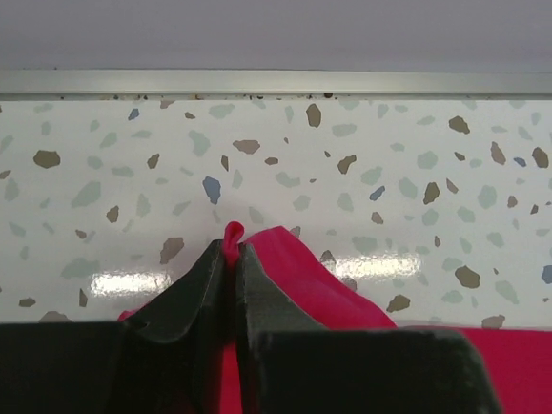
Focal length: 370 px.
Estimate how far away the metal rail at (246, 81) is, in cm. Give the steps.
True span ~ 1.9 cm
Endpoints: (246, 69), (246, 92)
Span in pixels = 92 - 69 = 23 px
Distance = focal length * true span / span in pixels = 370 * 1.9 / 23 = 30.6 cm
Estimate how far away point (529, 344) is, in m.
0.286
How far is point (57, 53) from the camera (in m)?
0.279
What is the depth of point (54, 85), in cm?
28.7
